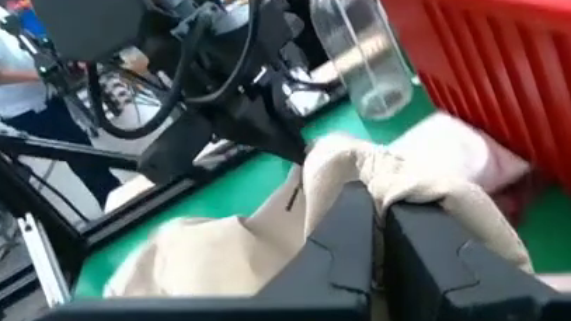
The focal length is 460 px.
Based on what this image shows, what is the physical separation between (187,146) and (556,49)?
24.0cm

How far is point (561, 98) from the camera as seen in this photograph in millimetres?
277

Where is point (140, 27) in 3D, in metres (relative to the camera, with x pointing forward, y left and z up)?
(0.275, 0.086, 0.080)

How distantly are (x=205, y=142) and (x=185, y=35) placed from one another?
78mm

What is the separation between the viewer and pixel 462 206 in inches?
3.51

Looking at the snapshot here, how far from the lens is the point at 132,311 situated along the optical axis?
0.036 m

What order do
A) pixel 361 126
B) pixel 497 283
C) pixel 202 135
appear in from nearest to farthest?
pixel 497 283, pixel 202 135, pixel 361 126

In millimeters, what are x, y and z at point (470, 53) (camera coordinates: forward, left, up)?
(353, -151, 87)

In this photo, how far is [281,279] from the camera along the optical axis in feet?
0.209

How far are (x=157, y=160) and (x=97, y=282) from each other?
421 mm

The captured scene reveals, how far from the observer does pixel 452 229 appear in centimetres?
7.7

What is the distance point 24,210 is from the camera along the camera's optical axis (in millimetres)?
681

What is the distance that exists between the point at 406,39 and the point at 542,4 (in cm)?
27.4

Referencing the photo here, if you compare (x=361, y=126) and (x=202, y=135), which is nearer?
(x=202, y=135)

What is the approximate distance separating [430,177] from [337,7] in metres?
0.490

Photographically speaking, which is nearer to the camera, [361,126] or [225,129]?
[225,129]

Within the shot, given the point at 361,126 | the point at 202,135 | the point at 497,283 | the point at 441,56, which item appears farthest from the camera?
the point at 361,126

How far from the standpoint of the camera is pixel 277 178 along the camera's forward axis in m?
0.633

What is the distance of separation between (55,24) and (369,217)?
0.828 feet

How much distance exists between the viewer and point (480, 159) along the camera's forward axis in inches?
15.03

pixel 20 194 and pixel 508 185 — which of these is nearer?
pixel 508 185

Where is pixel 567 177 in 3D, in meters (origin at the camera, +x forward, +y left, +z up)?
(0.341, -0.223, -0.014)

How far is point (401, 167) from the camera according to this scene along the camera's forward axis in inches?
3.84
